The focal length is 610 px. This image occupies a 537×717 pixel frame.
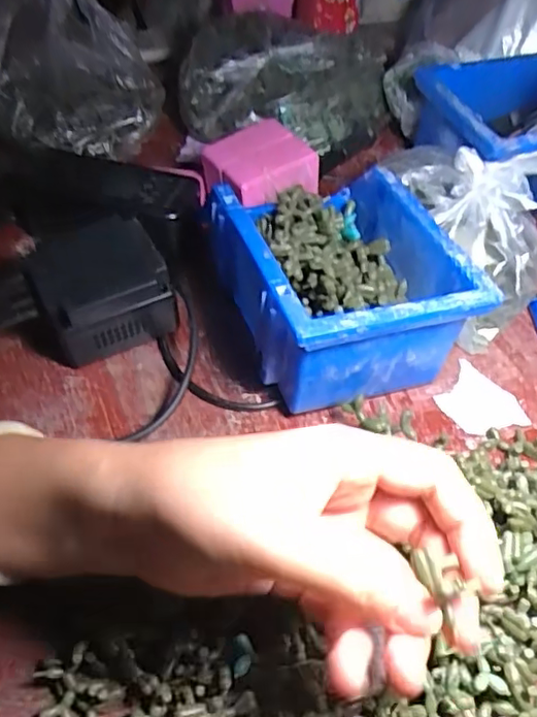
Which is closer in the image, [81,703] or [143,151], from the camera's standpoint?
[81,703]

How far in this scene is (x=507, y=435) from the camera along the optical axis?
1.214 ft

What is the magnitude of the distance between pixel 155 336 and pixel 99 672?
8.36 inches

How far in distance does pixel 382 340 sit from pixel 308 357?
4.3 centimetres

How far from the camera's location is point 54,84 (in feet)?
1.775

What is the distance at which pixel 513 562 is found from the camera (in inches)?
11.06

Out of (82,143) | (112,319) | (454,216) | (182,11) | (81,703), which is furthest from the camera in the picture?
(182,11)

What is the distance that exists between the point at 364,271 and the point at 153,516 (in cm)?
24.2

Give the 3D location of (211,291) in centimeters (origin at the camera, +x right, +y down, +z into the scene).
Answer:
(-4.2, -4.9, 45.2)

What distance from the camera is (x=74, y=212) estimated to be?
0.436 meters

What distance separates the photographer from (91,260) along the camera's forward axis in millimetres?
387

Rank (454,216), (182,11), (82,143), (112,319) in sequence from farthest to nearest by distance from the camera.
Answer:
(182,11) > (82,143) > (454,216) > (112,319)

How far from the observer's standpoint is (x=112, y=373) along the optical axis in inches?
15.46

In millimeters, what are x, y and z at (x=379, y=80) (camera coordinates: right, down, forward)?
(102, -255, 585)

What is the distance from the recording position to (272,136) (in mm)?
484

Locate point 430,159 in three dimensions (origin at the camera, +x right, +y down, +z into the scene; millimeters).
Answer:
(114, -140, 447)

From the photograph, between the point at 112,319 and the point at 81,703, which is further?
the point at 112,319

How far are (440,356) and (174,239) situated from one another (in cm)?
20.0

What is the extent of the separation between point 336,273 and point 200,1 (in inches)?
20.87

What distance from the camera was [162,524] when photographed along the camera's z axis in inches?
7.95

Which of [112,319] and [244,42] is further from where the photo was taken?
[244,42]

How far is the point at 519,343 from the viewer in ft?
1.392

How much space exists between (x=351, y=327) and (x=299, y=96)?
0.313m
